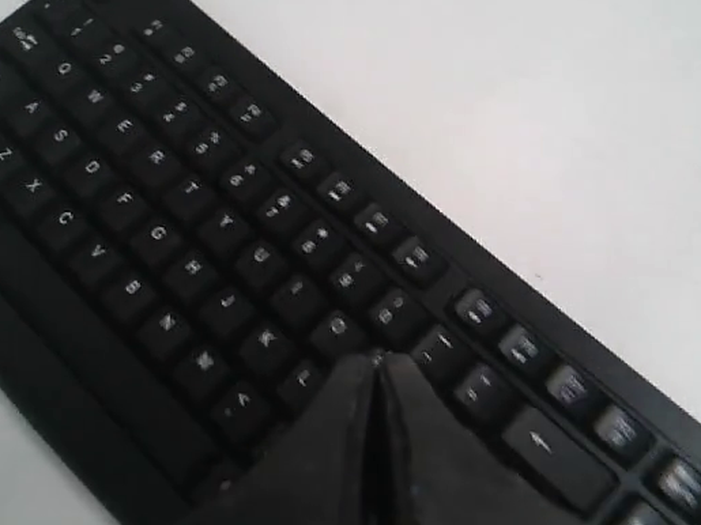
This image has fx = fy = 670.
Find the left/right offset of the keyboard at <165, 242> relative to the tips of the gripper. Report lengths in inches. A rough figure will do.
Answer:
3 to the left
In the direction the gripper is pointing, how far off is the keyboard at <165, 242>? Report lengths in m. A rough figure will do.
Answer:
0.12
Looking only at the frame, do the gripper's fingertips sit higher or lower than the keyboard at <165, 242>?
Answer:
lower
